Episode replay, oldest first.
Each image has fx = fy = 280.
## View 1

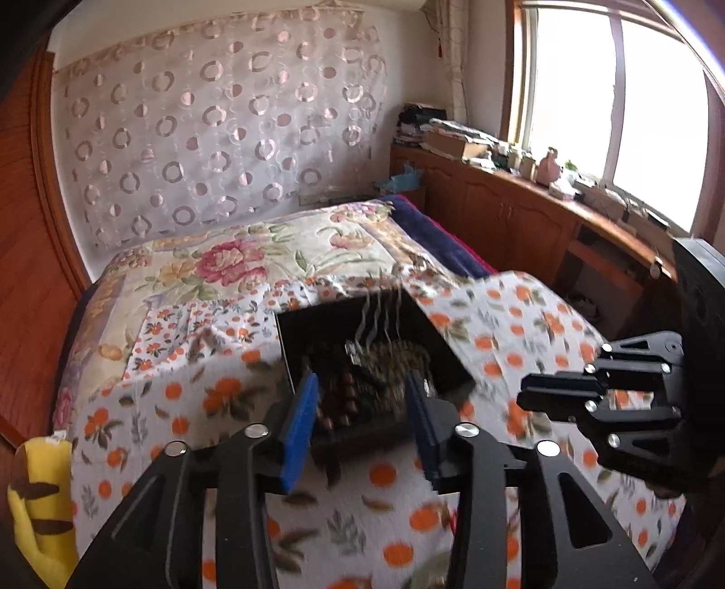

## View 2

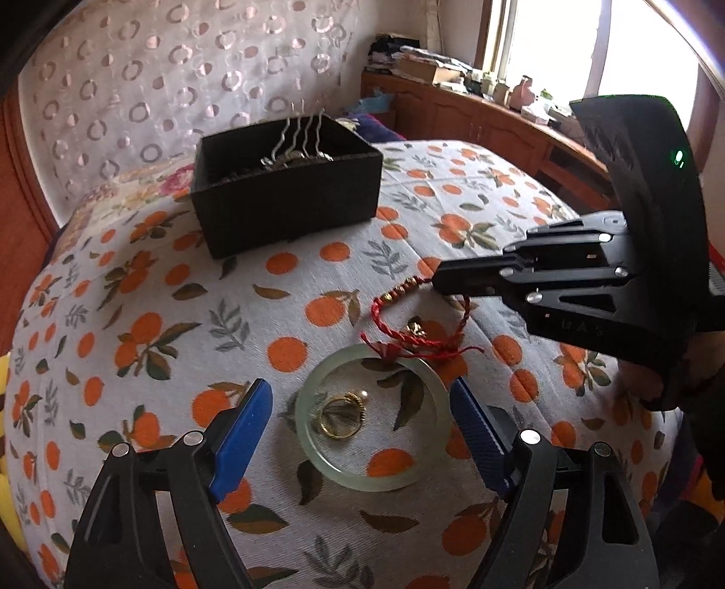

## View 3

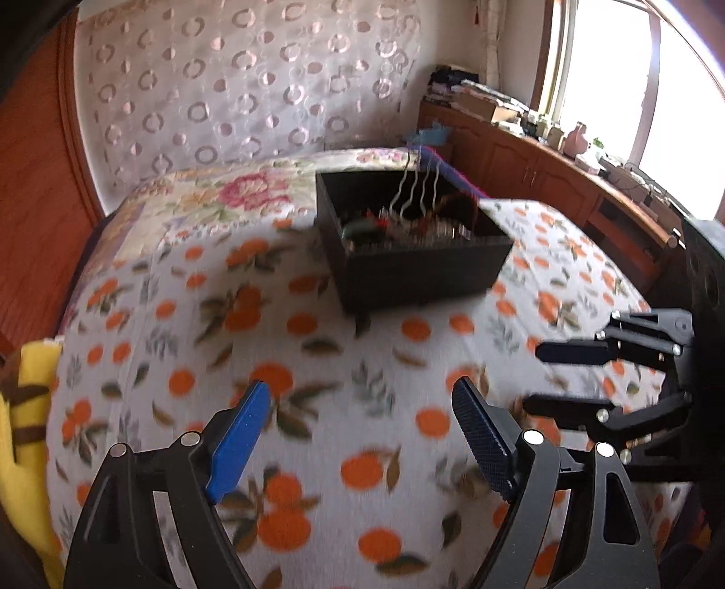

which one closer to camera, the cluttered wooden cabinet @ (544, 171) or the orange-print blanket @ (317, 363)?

the orange-print blanket

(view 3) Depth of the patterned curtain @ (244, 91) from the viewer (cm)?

124.7 centimetres

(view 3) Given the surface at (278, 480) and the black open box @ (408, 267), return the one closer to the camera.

the surface at (278, 480)

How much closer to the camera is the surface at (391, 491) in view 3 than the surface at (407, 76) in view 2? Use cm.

118.8 centimetres

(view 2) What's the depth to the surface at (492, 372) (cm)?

13.9 centimetres

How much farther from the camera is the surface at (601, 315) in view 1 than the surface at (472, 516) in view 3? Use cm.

104.6 centimetres

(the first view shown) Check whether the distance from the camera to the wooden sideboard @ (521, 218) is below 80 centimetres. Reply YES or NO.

NO

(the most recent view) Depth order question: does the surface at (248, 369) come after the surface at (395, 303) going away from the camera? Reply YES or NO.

NO

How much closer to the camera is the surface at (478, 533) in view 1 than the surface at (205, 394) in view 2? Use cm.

8.1 centimetres

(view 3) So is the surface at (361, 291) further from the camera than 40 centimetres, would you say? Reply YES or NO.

NO

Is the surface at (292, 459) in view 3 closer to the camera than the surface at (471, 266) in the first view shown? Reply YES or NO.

YES

